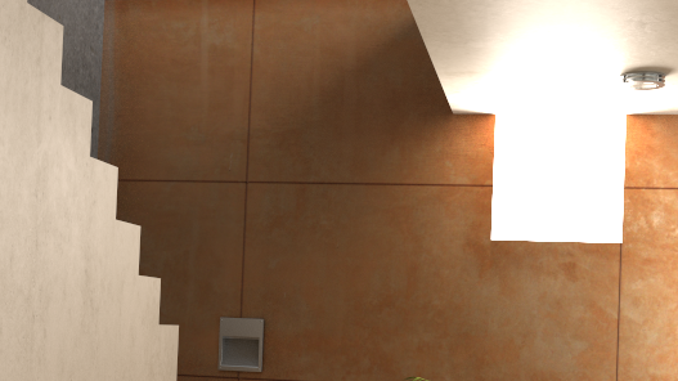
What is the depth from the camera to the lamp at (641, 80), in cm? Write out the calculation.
Edge pixels: (622, 79), (665, 79)
Actual size across the view ≈ 17.2 cm
Size in the image = 665 - 622 = 43 px
Focal length ≈ 1140 px
Depth = focal length * actual size / size in the image = 1140 * 17.2 / 43 = 456.0 cm
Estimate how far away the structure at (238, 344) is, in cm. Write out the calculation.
Edge pixels: (241, 317), (241, 370)
Actual size across the view ≈ 26.4 cm
Size in the image = 370 - 317 = 53 px
Depth = focal length * actual size / size in the image = 1140 * 26.4 / 53 = 567.8 cm
